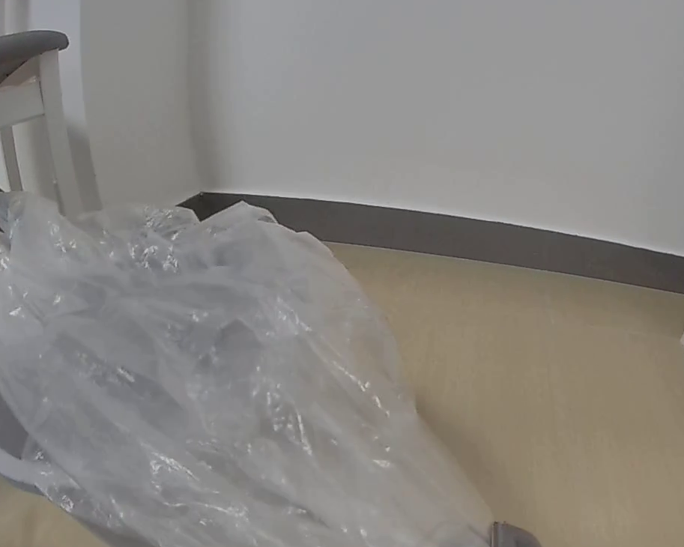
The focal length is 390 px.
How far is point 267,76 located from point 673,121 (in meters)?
0.802

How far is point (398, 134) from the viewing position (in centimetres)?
75.6

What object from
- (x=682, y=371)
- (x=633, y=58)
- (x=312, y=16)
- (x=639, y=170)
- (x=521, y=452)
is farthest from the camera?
(x=312, y=16)

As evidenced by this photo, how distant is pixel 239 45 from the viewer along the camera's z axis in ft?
2.557

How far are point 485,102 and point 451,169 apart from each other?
14.7cm

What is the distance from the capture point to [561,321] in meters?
0.600

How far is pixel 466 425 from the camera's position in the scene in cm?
42.9

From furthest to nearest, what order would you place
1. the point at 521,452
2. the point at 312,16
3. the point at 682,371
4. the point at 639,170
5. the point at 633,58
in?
the point at 312,16
the point at 639,170
the point at 633,58
the point at 682,371
the point at 521,452

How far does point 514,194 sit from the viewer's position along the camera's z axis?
72.4 centimetres

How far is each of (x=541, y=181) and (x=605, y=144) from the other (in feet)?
0.481

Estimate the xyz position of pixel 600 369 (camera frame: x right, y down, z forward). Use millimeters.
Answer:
(380, 141, 482)

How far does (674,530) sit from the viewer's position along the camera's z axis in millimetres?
247

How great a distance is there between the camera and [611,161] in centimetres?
61.9

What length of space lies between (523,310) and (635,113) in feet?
1.439

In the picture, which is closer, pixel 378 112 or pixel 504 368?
pixel 504 368

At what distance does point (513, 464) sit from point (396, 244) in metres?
0.562

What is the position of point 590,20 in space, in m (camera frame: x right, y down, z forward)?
(0.389, -0.468, 0.532)

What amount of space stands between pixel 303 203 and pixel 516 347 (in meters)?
0.552

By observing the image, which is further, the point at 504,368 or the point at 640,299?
the point at 640,299

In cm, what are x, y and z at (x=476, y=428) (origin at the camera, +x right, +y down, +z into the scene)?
(15.2, 18.6, 42.1)

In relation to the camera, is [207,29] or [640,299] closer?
[640,299]

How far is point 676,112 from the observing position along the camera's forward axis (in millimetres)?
528

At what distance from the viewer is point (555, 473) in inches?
13.70
